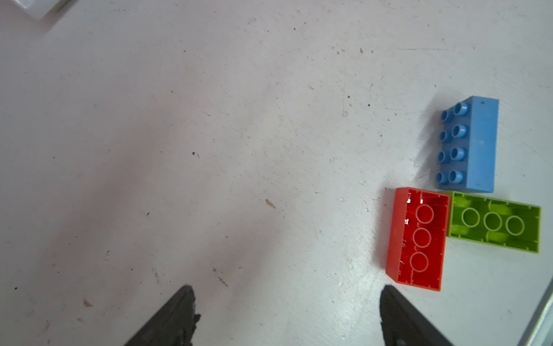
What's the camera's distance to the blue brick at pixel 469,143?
16.0 centimeters

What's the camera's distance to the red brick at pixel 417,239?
17.1 centimeters

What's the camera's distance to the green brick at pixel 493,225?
16.7 centimeters

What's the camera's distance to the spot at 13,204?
21.2 centimeters

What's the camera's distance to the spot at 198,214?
20.1 centimeters

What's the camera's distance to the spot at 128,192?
20.6 centimeters

